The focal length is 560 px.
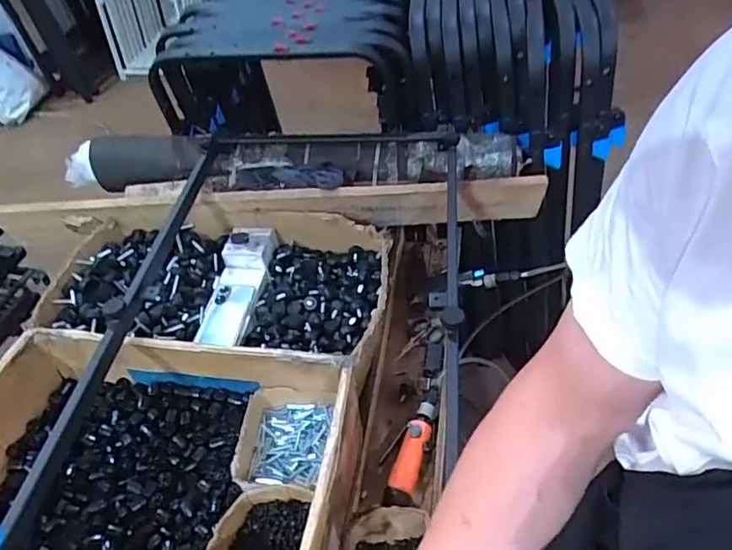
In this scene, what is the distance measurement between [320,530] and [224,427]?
302 mm

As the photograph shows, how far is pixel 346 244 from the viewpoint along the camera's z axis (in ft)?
3.59

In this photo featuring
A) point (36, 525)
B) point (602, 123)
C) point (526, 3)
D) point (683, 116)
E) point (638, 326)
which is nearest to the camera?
point (683, 116)

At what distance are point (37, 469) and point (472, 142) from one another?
923 mm

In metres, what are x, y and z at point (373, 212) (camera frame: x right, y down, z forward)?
(0.014, -0.124, 1.130)

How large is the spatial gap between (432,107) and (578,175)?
320 millimetres

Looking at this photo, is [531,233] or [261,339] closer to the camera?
[261,339]

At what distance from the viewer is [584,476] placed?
1.463ft

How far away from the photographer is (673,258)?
288mm

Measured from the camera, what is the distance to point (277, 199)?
3.579 feet

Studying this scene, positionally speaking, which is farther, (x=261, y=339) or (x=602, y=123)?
(x=602, y=123)

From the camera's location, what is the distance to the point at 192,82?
1278 millimetres

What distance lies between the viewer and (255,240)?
3.590 ft

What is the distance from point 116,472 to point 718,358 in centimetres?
82.5

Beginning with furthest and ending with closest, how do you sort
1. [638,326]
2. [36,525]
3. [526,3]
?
[526,3] > [36,525] > [638,326]

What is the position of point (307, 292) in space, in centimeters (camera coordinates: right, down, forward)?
(-10.8, 3.2, 103.7)

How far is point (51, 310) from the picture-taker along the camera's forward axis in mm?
1014

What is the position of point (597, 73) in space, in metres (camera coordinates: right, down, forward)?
(0.397, -0.345, 0.968)

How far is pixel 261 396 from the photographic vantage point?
0.89m

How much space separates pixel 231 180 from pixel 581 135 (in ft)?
2.37

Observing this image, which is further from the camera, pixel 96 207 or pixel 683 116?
pixel 96 207

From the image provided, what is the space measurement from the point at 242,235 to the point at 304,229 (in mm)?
123

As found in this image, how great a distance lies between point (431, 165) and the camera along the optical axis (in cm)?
113.2
